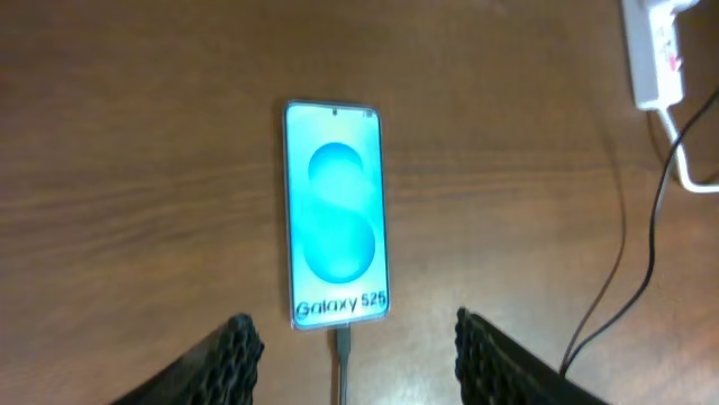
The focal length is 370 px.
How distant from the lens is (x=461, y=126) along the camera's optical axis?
30.3cm

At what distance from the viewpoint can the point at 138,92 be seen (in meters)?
0.20

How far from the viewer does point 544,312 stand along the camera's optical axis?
33.4 centimetres

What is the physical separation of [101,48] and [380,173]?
179mm

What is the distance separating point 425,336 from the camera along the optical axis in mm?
276

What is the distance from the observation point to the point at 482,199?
0.31m

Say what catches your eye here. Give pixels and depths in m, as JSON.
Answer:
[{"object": "socket", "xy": [651, 51], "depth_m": 0.406}]

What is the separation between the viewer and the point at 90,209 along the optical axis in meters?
0.19

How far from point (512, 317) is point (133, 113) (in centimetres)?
32.1

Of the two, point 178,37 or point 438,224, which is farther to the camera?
point 438,224

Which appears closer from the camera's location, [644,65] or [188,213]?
[188,213]

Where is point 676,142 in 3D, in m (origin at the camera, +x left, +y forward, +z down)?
(-0.394, 0.449, -0.075)

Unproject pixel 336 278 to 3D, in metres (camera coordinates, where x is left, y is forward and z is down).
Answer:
(0.016, 0.241, 0.050)

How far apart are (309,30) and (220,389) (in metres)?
0.23

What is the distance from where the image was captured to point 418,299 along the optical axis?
0.28 meters

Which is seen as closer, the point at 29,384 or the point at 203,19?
the point at 29,384

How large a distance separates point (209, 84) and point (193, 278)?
115 millimetres

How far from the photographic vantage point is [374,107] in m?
0.27
